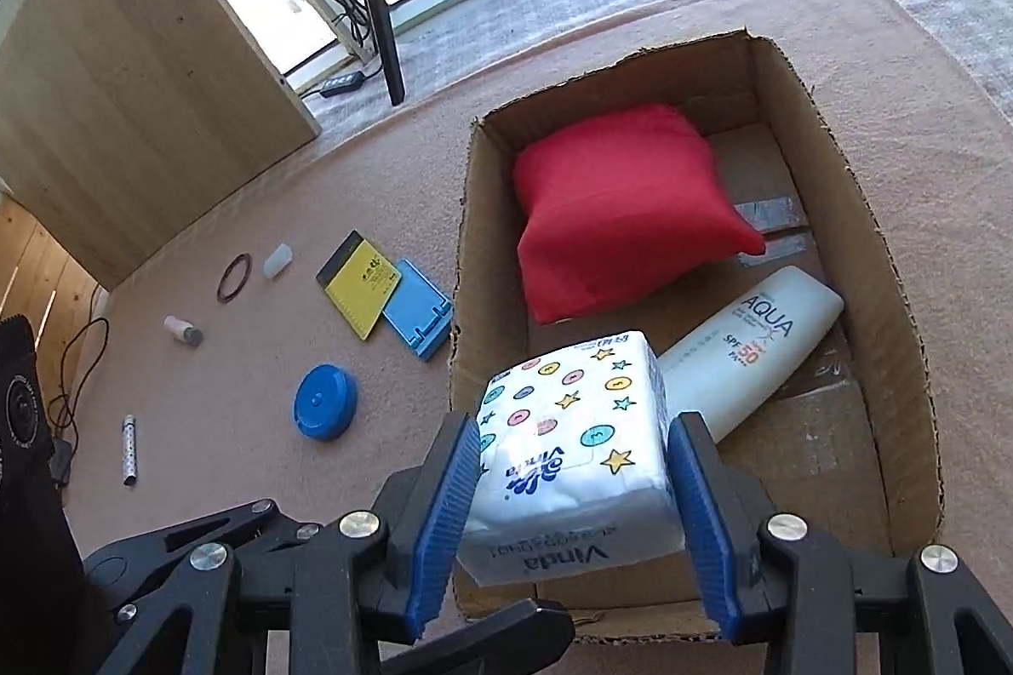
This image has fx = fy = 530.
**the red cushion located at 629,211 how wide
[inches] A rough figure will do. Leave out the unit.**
4

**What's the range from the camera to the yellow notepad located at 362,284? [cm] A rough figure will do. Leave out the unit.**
35

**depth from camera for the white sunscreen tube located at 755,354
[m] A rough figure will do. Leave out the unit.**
0.20

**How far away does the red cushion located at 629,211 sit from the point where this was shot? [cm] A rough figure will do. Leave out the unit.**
22

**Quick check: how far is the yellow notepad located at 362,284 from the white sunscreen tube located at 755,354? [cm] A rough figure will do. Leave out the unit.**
27

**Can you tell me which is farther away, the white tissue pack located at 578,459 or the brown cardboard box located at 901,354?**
brown cardboard box

